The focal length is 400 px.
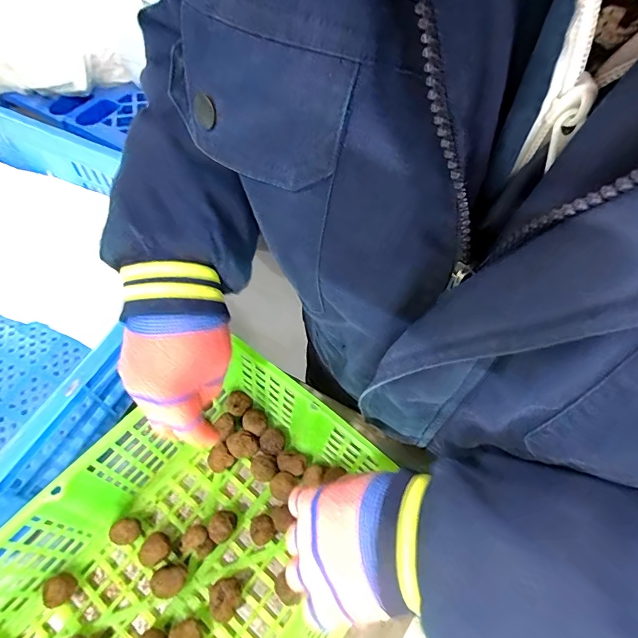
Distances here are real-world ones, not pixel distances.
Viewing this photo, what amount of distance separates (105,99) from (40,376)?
1535 mm

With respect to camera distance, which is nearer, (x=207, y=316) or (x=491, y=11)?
(x=491, y=11)

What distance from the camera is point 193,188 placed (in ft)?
0.816

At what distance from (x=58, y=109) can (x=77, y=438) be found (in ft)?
5.235

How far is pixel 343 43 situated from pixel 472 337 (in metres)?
0.111

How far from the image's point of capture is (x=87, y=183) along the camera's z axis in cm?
53.5

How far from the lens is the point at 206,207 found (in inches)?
9.90

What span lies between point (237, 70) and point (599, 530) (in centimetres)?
23.2

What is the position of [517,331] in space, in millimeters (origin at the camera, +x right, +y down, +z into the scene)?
(62, 4, 126)

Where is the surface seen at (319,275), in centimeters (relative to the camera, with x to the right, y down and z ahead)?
(0.0, -2.2, 20.4)

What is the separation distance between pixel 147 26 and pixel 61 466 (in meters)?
0.368

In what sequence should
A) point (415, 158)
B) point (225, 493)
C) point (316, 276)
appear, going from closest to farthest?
point (415, 158)
point (316, 276)
point (225, 493)

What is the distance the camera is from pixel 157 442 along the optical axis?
35.9 centimetres

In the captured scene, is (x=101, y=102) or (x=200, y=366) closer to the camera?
(x=200, y=366)

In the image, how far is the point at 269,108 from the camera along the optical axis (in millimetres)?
153

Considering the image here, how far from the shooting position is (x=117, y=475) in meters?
0.335

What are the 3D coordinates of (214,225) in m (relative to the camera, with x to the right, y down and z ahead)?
(-0.066, -0.058, 0.253)

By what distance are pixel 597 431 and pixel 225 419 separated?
31.9 centimetres

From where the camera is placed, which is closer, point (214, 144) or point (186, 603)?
point (214, 144)

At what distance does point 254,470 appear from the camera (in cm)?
37.5

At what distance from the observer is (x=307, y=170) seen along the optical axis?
0.166 m

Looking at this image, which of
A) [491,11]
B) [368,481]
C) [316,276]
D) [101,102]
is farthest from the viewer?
[101,102]

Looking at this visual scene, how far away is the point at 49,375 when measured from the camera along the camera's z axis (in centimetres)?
42.4
